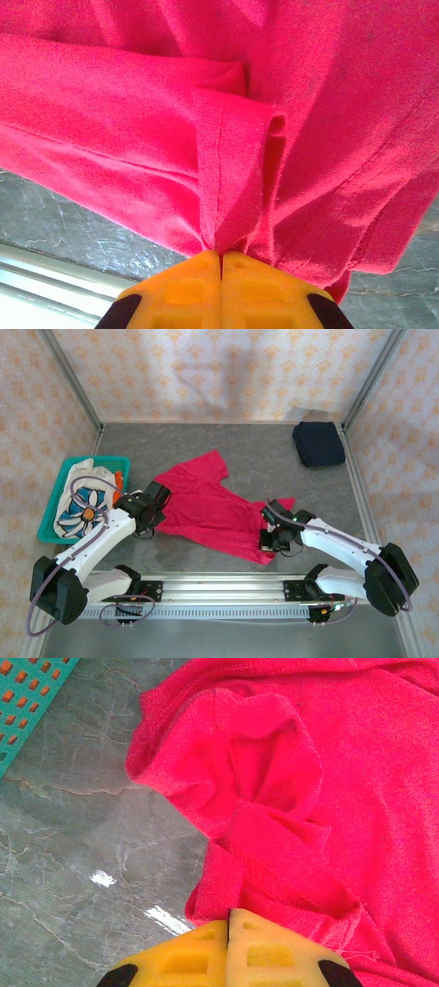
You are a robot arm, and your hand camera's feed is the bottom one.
Pick the nearer of the basket at [22, 686] and the shirt at [350, 785].
(1) the shirt
(2) the basket
2

What is the Euclidean distance between the basket at [22, 686] and the shirt at [350, 785]?
(1) 0.446 m
(2) 0.180 m
(3) 0.283 m
2

Please tell me the depth of point [172, 798] as seen from the camera.
(1) 0.173 m
(2) 0.347 m
1

How far from the camera would you say point [11, 778] is?
(1) 0.120 m
(2) 0.430 m
(3) 0.183 m
(4) 0.281 m
3

Distance of point [416, 834] from the lens?
(1) 0.305 m
(2) 0.179 m
(3) 0.519 m
(4) 0.105 m
2

Estimate, in the real 3D scene, the distance from point [72, 943] to point [172, 798].
(1) 0.113 m
(2) 0.174 m
1

